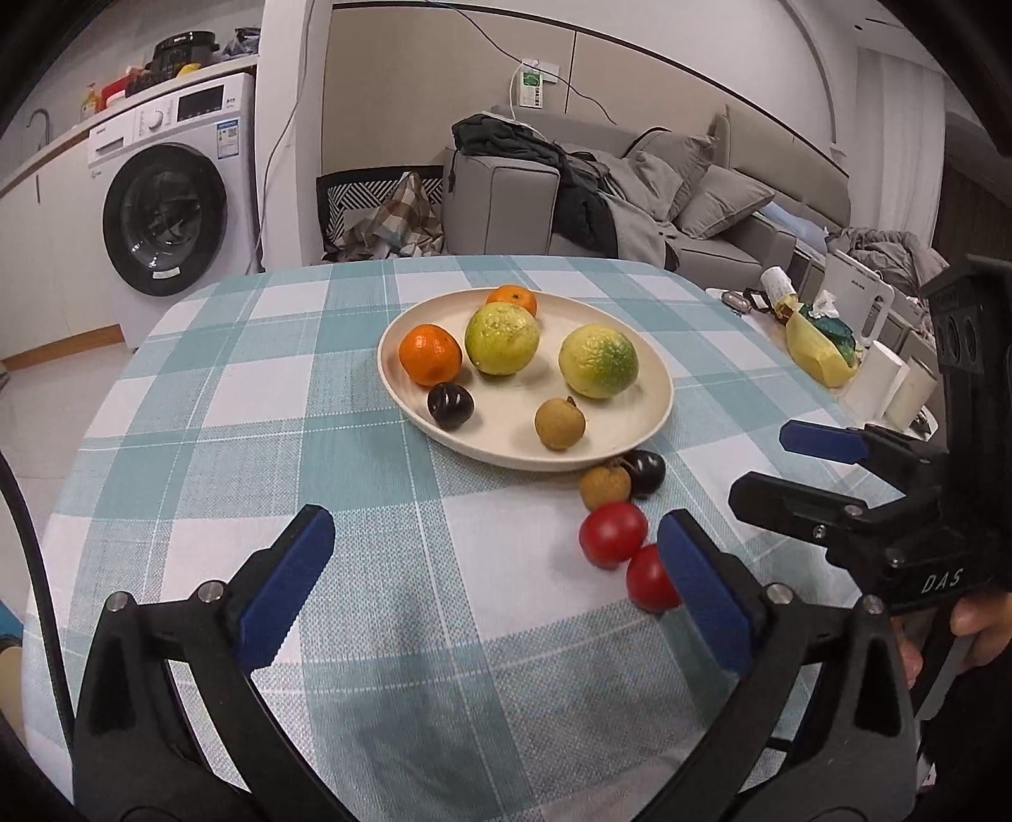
Tell me the width of the green fruit located at 599,363 in the real world. Report lengths in centimetres.
6.1

Tell me how wide the orange located at 430,355 is. Report lengths in centimetres.
4.9

Determine the distance from the plate located at 500,435 to the orange located at 430,355. Report lengths in centimetres.
7.9

For this image, determine the depth of the green fruit located at 599,363. Report lengths in centimetres.
28.6

From this vantage point, how far off is the orange located at 430,355? Report lengths in centimetres.
28.6

